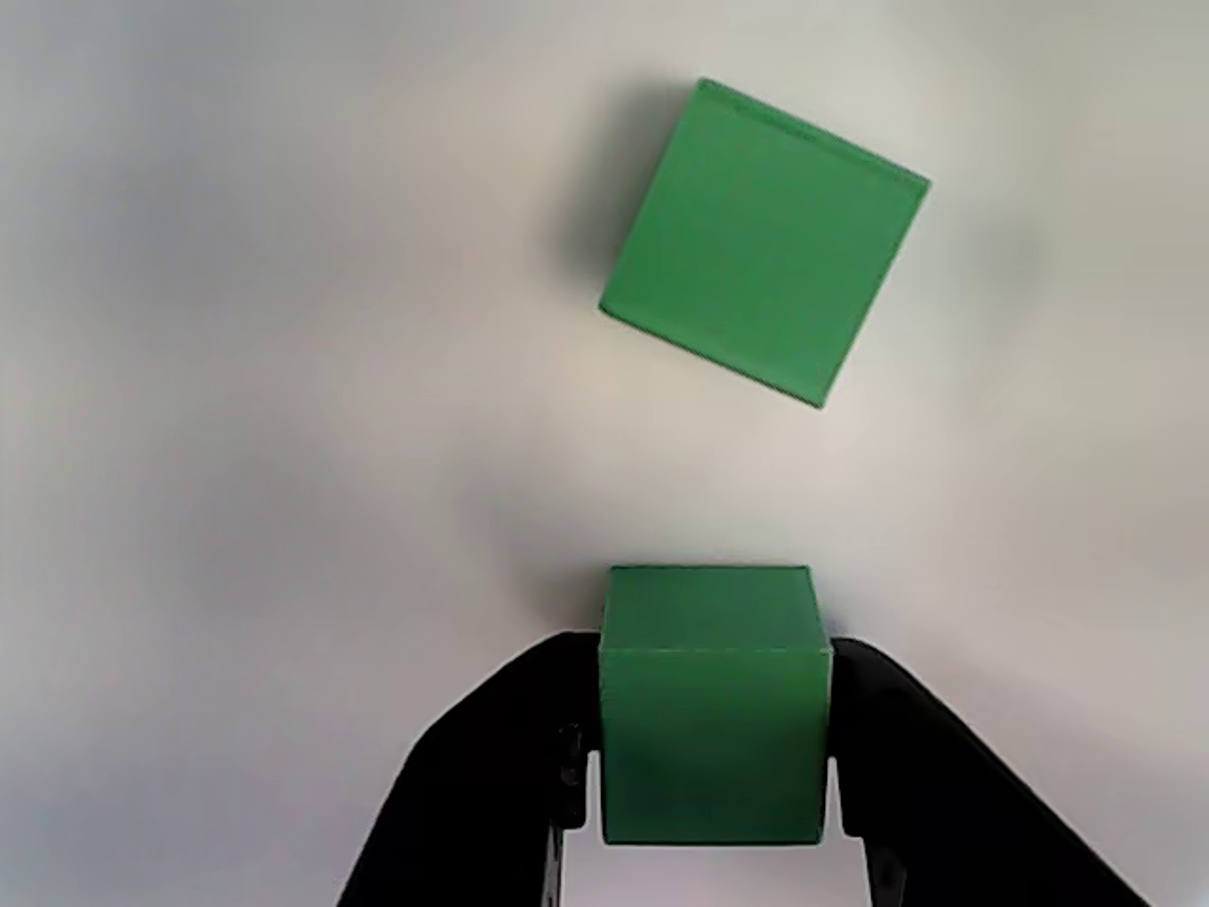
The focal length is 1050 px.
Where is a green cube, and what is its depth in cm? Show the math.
Position in the image: (715, 652)
Opposite edges: (601, 706), (826, 706)
Size in pixels = 826 - 601 = 225 px
Actual size: about 2.2 cm
Depth = focal length * actual size / size in pixels = 1050 * 2.2 / 225 = 10.3 cm
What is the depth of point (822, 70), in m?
0.101
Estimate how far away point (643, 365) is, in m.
0.108
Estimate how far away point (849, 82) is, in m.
0.102
